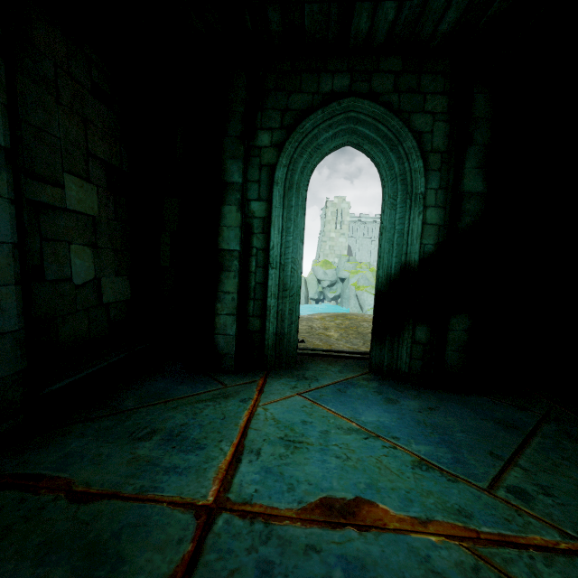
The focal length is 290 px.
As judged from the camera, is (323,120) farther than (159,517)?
Yes

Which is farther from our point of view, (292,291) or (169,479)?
(292,291)

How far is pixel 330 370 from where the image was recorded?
16.4 ft

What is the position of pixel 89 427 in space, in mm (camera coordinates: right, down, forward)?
(-2027, 1411, 2941)

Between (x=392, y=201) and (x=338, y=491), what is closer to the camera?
(x=338, y=491)

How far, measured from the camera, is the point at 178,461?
2.51 m

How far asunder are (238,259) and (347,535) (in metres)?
3.62

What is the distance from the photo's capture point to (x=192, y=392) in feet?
12.7

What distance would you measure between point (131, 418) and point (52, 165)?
3345 millimetres

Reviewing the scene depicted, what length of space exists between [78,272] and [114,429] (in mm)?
2372

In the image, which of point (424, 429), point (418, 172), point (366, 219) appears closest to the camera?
point (424, 429)

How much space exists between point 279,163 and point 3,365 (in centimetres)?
409

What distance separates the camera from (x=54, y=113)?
3.79m

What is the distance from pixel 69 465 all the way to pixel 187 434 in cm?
95

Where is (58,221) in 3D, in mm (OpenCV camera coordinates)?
(-3035, -885, 3801)

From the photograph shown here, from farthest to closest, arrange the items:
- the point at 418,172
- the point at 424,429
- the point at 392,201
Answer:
the point at 392,201 > the point at 418,172 > the point at 424,429

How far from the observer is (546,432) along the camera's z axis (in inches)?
133

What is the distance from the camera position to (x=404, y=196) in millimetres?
4617

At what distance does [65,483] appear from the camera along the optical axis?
221 cm

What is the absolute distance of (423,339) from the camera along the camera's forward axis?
4613 millimetres

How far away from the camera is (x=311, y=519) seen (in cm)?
202

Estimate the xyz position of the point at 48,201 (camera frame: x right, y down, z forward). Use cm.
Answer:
(-305, -110, 366)

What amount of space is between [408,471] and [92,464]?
2716 mm
